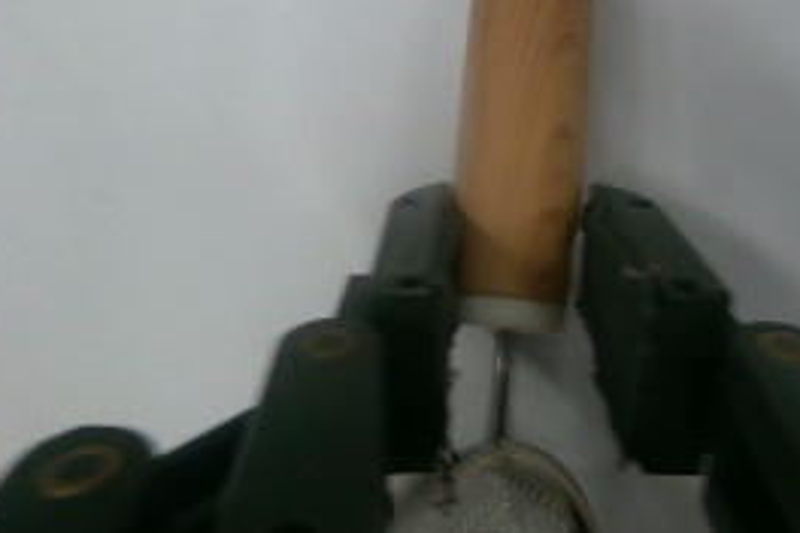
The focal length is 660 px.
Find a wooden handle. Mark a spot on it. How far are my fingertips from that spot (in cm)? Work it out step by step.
Where the fingertips would meet: at (505, 249), depth ≈ 11.2 cm
Wooden handle: at (519, 177), depth ≈ 9.3 cm
Ahead = object depth − fingertip depth = 9.3 − 11.2 = -1.9 cm
Right of the fingertips ≈ 0.1 cm
Down from the fingertips ≈ -1.1 cm
Total distance = √(ahead² + right² + down²) = √((-1.9)² + 0.1² + (-1.1)²) = 2.2 cm
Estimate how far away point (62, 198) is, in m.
0.14
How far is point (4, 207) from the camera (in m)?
0.14
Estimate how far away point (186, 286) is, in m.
0.14
